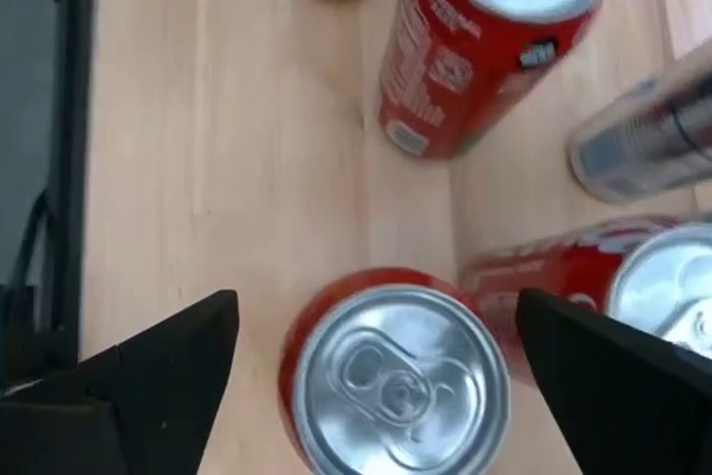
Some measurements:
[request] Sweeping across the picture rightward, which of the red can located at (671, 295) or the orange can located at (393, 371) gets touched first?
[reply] the orange can
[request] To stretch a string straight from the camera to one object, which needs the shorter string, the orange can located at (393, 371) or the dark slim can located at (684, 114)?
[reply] the orange can
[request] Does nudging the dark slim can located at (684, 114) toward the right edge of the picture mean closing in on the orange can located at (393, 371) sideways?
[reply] no
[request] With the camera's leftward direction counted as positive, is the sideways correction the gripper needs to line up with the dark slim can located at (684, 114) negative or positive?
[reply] negative
